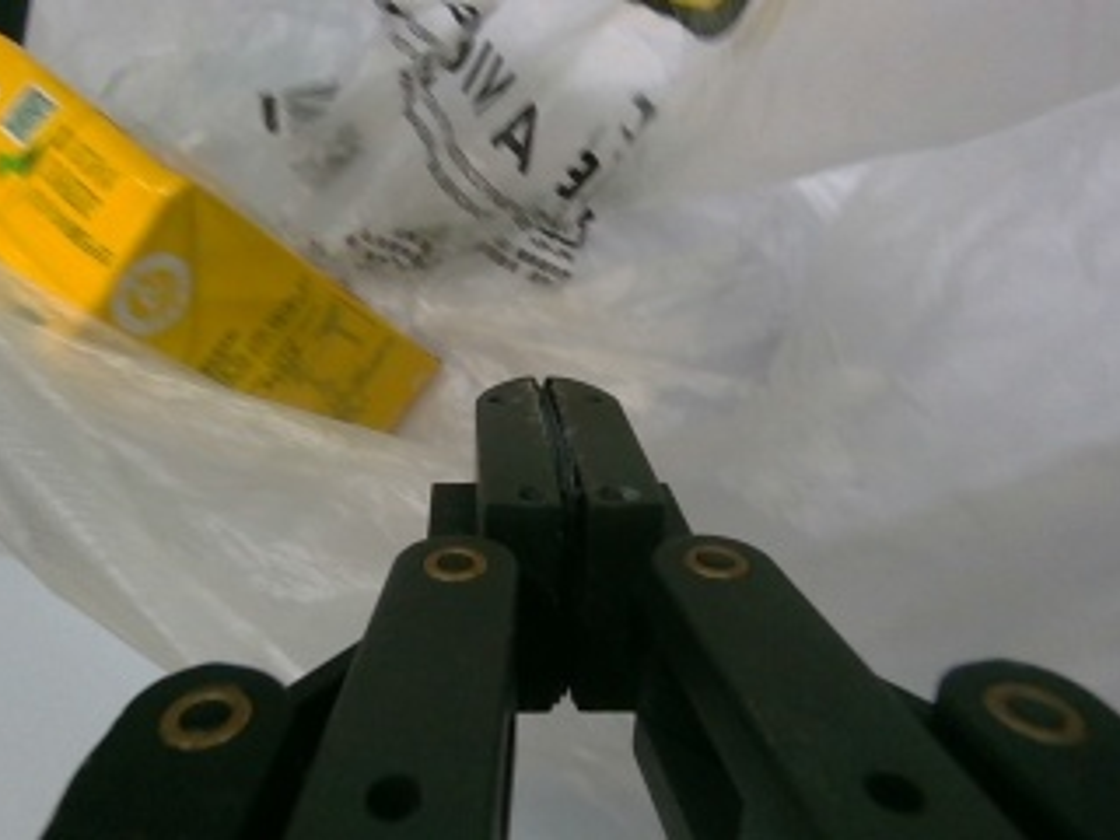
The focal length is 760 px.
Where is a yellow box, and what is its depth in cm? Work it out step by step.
Position in the image: (103, 225)
Edge pixels: (118, 324), (211, 197)
Apparent size = sqrt((211 - 118)^2 + (324 - 197)^2) = 157 px
True size ≈ 2.5 cm
Depth = focal length * true size / apparent size = 760 * 2.5 / 157 = 12.1 cm
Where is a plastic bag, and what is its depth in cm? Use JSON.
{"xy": [908, 341], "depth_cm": 17.5}
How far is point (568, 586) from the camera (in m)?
0.08
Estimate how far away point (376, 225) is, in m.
0.22
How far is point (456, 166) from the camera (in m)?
0.20
